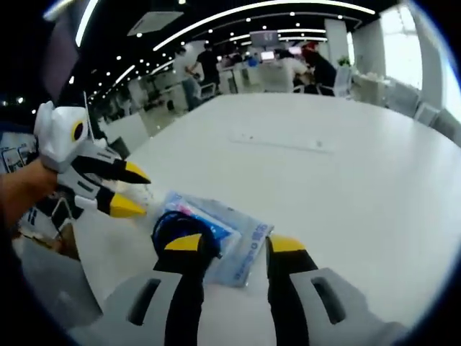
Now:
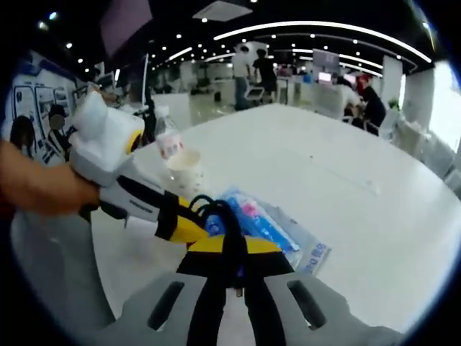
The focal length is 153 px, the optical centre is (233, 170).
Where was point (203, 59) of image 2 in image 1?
[148, 73]
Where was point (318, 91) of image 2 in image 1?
[263, 70]
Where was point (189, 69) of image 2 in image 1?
[138, 86]
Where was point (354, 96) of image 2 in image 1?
[299, 66]
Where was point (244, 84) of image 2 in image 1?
[191, 86]
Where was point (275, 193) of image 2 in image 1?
[213, 186]
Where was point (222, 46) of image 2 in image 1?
[163, 55]
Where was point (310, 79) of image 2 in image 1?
[255, 62]
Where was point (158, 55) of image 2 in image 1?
[104, 82]
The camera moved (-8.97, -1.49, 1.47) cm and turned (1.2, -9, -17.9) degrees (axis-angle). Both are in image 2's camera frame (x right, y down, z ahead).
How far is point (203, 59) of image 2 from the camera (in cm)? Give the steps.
In image 1: (148, 73)
Lens distortion: too large to triangulate
Estimated depth ≈ 426.1 cm
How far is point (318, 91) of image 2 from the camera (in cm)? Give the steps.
In image 1: (263, 70)
Lens distortion: too large to triangulate
Estimated depth ≈ 167.0 cm
